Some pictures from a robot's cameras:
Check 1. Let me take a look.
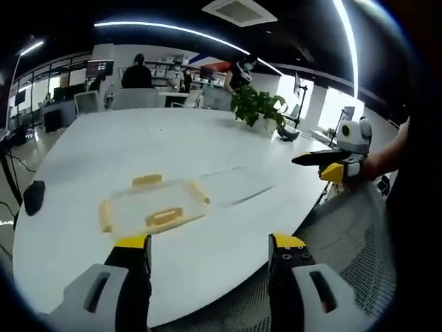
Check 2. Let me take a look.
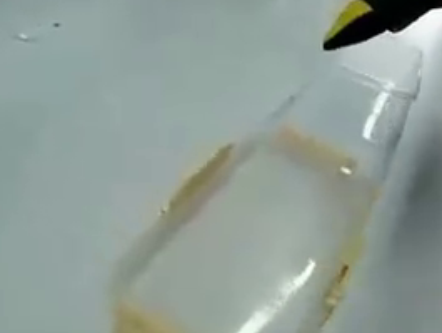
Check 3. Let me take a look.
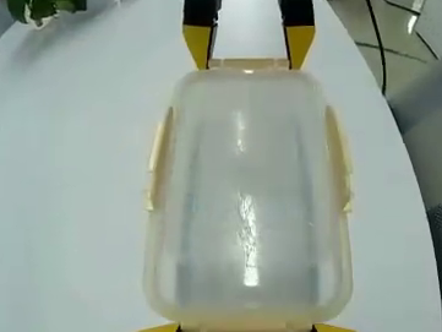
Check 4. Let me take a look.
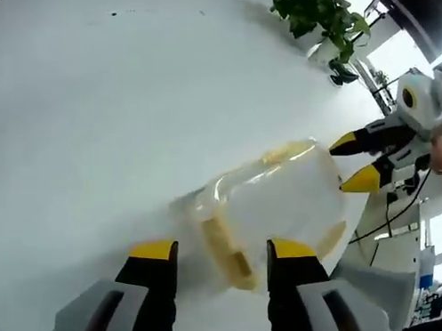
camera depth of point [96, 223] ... 14.0 centimeters
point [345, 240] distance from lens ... 29.4 centimeters
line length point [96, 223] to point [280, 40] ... 61.4 centimeters
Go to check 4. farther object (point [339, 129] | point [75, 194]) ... point [339, 129]
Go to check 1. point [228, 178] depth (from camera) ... 37.2 centimeters
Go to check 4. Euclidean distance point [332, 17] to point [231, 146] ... 53.5 centimeters
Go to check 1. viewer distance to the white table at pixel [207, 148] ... 50.4 centimeters
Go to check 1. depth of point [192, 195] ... 28.7 centimeters
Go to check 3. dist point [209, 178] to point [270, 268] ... 8.5 centimeters
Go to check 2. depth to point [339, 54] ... 45.6 centimeters
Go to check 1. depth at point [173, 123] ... 71.2 centimeters
